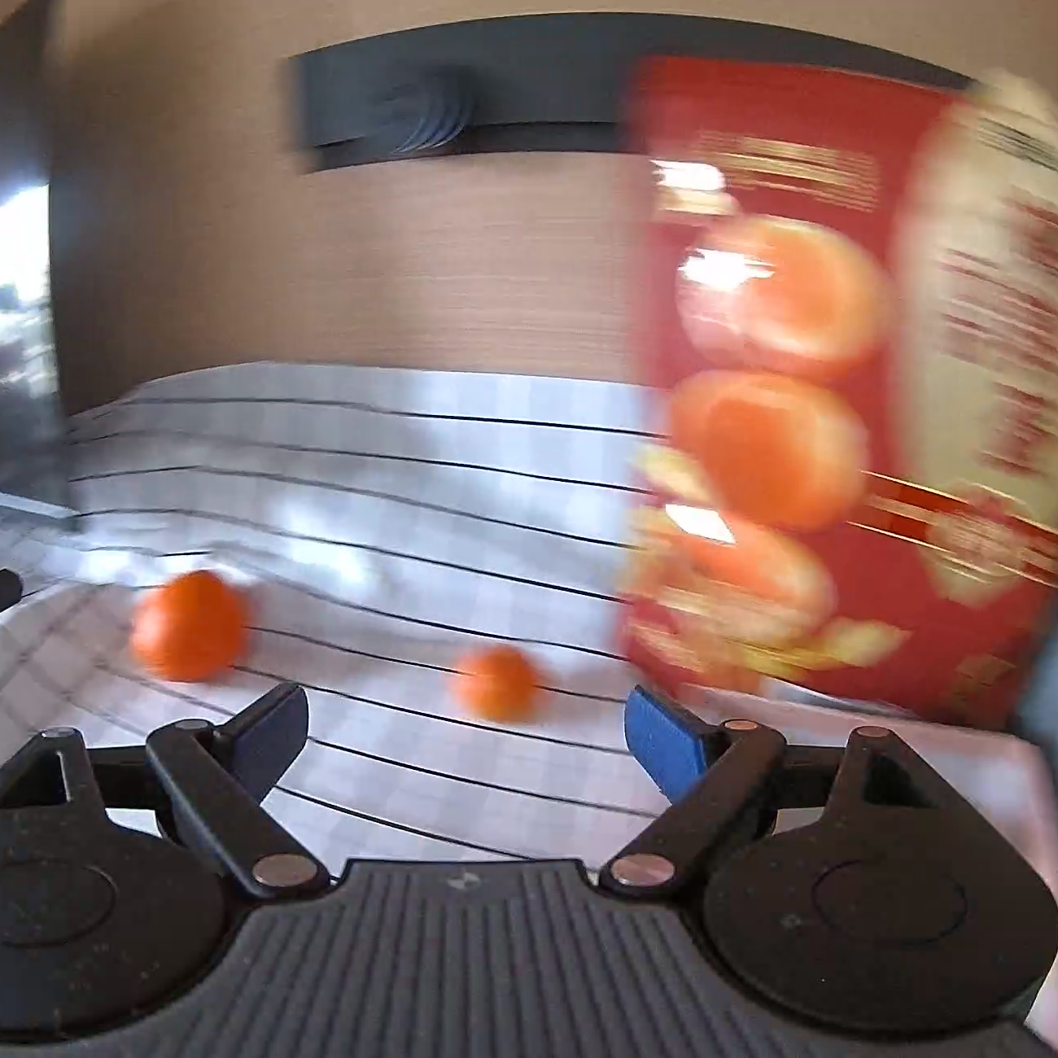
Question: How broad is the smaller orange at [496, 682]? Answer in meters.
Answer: 0.049 m

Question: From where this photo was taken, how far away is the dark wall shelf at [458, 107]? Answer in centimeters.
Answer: 26.4 cm

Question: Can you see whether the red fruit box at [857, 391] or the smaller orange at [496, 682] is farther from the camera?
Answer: the smaller orange

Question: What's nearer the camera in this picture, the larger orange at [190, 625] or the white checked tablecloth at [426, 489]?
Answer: the larger orange

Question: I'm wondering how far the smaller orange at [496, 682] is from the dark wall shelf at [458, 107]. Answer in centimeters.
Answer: 31.3 cm

